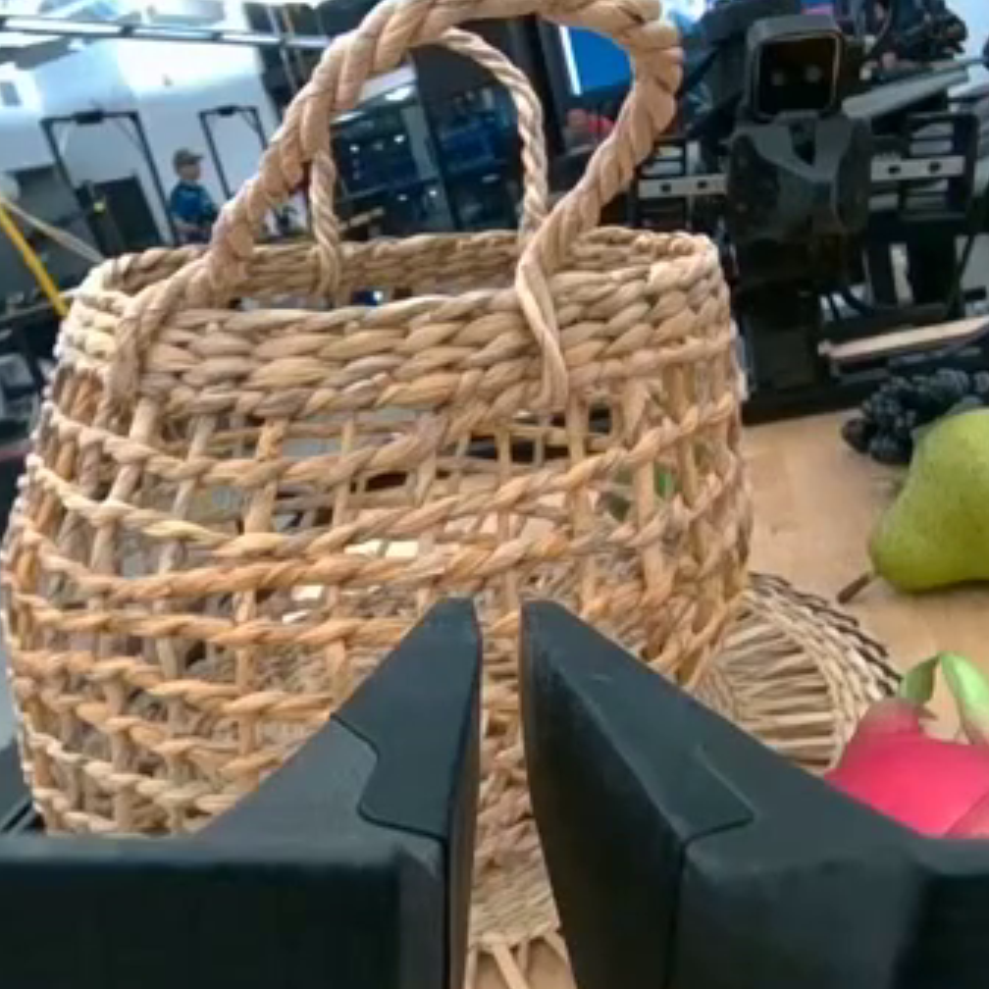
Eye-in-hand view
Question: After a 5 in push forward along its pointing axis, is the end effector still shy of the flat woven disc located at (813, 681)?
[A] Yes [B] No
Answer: [A] Yes

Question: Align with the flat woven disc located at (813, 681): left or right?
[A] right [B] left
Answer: [A] right

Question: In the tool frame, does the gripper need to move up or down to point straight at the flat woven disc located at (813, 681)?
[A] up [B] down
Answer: [B] down

